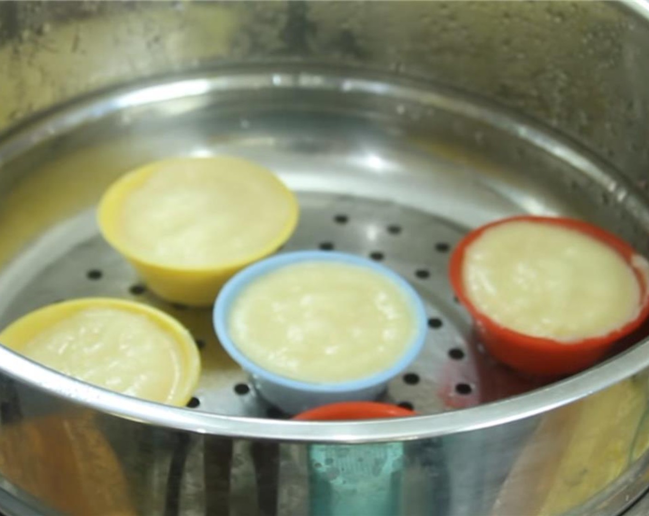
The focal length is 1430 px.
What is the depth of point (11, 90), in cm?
52.0
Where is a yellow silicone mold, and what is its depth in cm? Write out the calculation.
Pixel: (191, 274)
Opposite edges: (109, 243), (297, 216)
Span in pixels = √((297 − 109)² + (243 − 216)²) = 190 px
Actual span ≈ 6.5 cm
Distance from the camera = focal length × actual span ÷ span in pixels = 1430 × 6.5 ÷ 190 = 48.9 cm
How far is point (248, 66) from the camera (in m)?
0.566
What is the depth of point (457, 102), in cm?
56.0
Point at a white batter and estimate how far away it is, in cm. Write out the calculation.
Pixel: (322, 322)
Opposite edges: (229, 321), (413, 322)
Span in pixels = √((413 − 229)² + (322 − 321)²) = 184 px
Actual span ≈ 6.1 cm
Distance from the camera = focal length × actual span ÷ span in pixels = 1430 × 6.1 ÷ 184 = 47.4 cm
